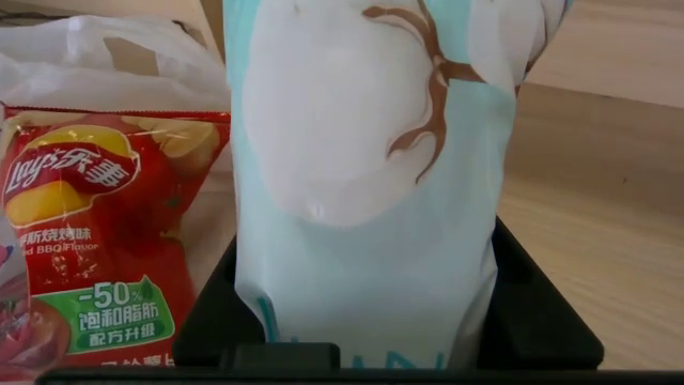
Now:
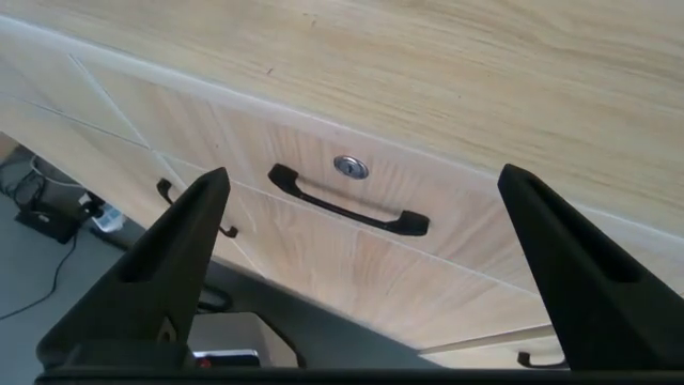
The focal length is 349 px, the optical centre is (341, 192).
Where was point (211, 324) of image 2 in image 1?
out of view
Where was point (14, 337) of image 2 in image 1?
out of view
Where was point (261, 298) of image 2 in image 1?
out of view
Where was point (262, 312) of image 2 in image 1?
out of view
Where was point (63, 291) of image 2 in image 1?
out of view
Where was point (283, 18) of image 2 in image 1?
out of view
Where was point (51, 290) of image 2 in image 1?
out of view
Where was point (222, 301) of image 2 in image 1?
out of view
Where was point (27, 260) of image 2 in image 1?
out of view
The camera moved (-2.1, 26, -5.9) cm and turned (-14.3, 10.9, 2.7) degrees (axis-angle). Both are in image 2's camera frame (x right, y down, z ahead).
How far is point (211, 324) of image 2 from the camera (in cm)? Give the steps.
In image 1: out of view, so can't triangulate
Depth ≈ 98.3 cm
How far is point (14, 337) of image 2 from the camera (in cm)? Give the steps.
In image 1: out of view, so can't triangulate
Depth ≈ 94.3 cm
